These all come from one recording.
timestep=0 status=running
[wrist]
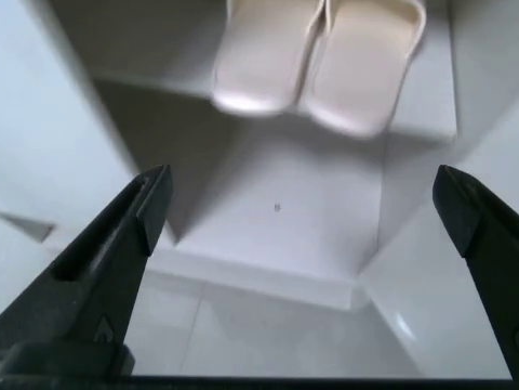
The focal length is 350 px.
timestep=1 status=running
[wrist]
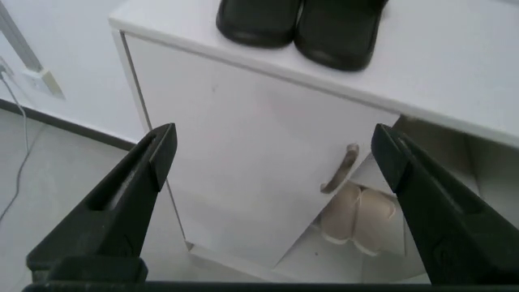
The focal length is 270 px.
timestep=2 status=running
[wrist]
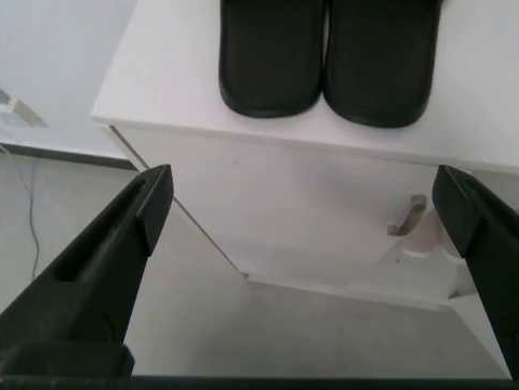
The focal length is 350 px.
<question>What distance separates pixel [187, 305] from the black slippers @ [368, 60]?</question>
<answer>About 84.0 cm</answer>
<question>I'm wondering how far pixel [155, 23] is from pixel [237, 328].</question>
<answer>About 77.9 cm</answer>
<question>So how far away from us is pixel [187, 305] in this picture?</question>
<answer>About 93.9 cm</answer>
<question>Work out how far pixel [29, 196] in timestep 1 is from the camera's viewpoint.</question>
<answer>About 87.6 cm</answer>
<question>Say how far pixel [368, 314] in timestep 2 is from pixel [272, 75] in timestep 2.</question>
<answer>About 77.3 cm</answer>
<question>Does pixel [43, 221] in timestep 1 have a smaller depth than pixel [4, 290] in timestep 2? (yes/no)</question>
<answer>Yes</answer>
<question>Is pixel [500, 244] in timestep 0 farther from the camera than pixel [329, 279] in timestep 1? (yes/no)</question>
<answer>No</answer>
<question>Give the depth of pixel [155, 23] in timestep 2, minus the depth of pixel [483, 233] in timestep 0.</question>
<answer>19.2 cm</answer>
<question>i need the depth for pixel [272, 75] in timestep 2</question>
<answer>About 24.8 cm</answer>
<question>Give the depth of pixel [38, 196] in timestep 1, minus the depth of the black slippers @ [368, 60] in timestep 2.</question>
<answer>64.0 cm</answer>
